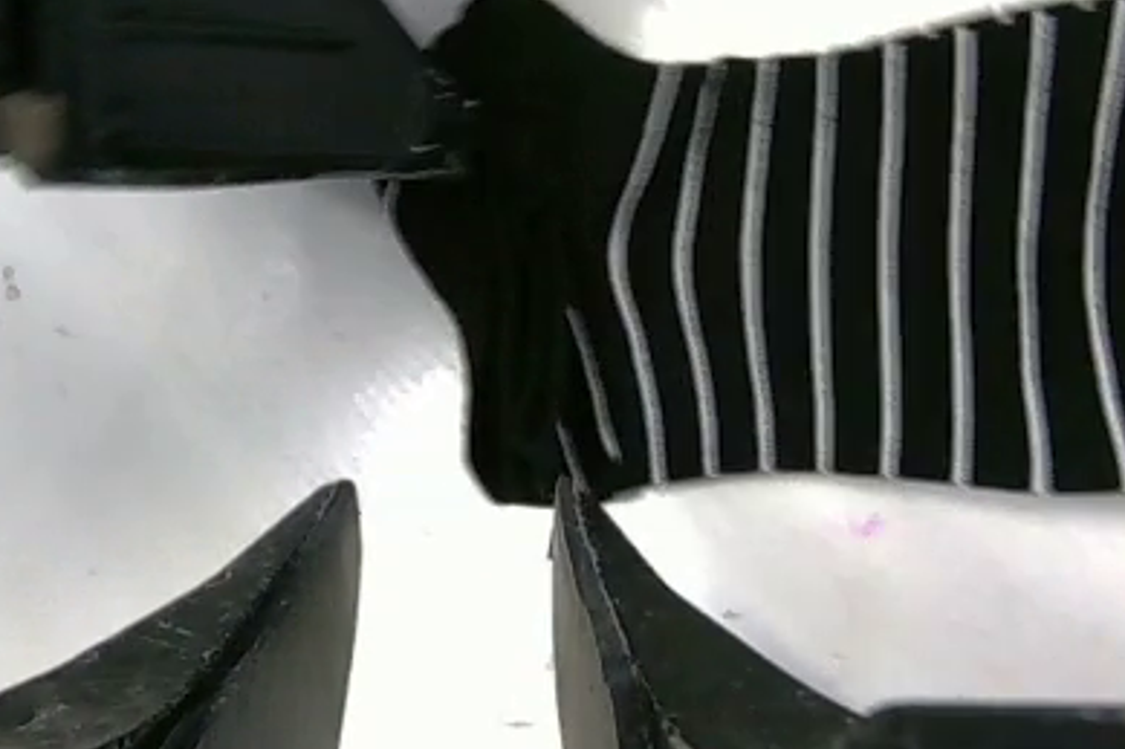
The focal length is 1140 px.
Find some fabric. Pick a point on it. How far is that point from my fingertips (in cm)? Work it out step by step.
Where the fingertips would meet: pixel (451, 517), depth ≈ 14.9 cm
Fabric: pixel (1062, 250), depth ≈ 18.6 cm
Forward = object depth - fingertip depth = 18.6 - 14.9 = 3.7 cm
Right of the fingertips ≈ 9.9 cm
Down from the fingertips ≈ -3.9 cm
Distance = √(forward² + right² + down²) = √(3.7² + 9.9² + (-3.9)²) = 11.3 cm
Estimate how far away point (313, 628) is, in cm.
11.9
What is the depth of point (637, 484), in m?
0.21
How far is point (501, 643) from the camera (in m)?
0.22
